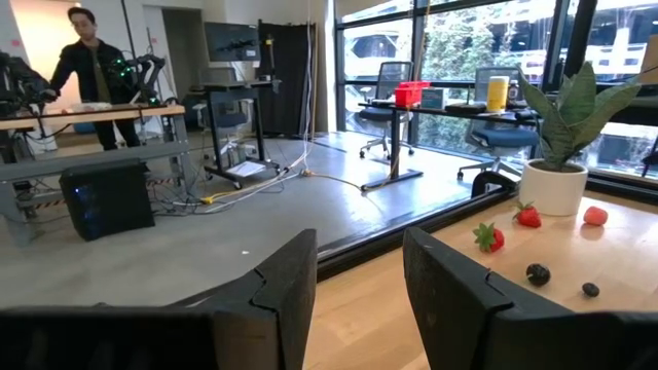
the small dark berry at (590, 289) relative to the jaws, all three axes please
right: 27.6 centimeters / down: 17.5 centimeters / forward: 20.9 centimeters

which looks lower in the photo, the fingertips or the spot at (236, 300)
the spot at (236, 300)

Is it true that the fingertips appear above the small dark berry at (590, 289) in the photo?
yes

